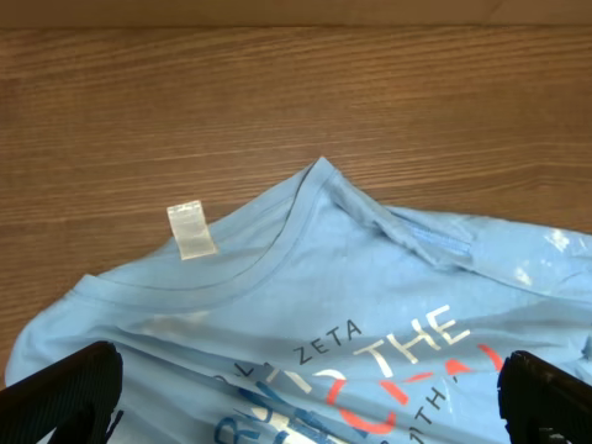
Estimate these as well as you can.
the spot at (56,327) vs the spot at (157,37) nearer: The spot at (56,327).
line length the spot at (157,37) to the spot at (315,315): 11 in.
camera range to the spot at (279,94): 14 in.
